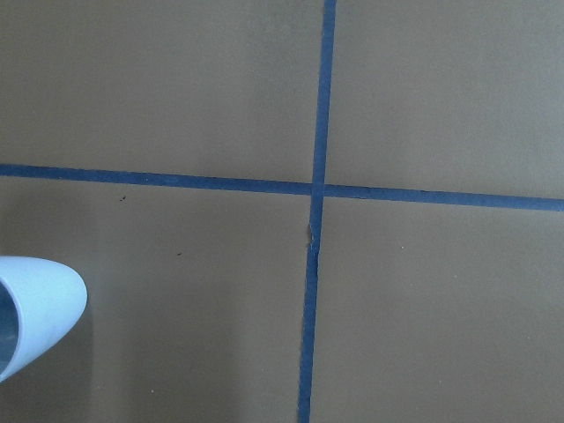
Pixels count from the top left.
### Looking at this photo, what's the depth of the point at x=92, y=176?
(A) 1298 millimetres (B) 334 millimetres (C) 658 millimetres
B

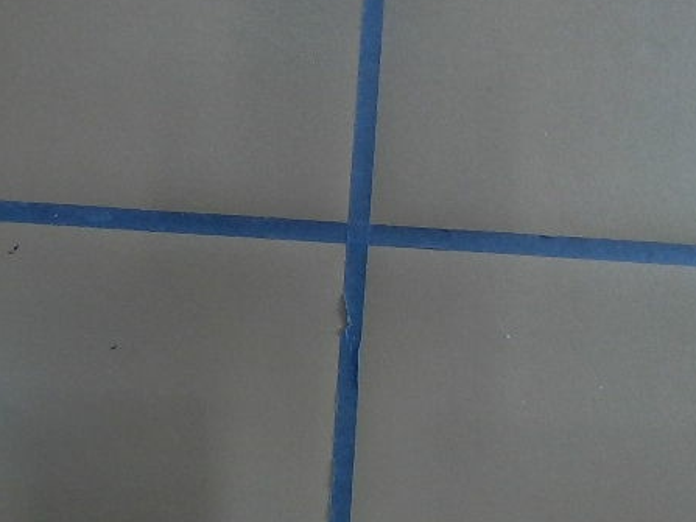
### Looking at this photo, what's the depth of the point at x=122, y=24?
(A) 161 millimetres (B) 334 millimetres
B

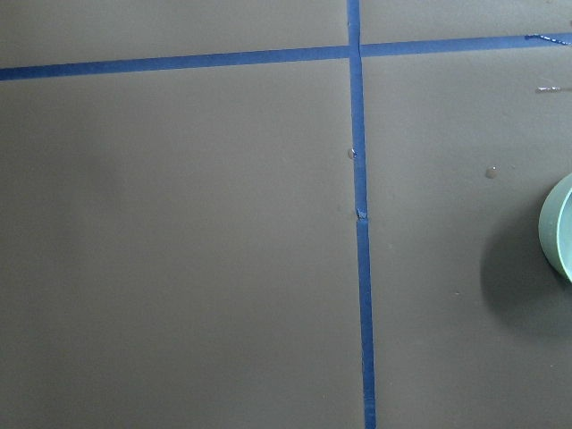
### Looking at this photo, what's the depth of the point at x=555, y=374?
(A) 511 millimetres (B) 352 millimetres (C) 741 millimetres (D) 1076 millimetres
B

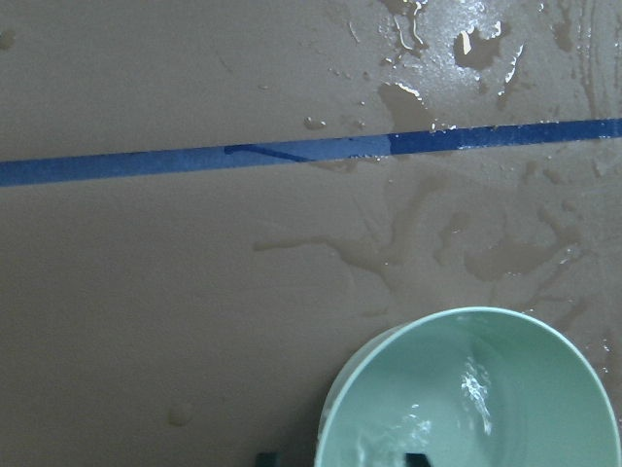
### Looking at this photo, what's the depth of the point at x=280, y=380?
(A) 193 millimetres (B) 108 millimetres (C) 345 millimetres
A

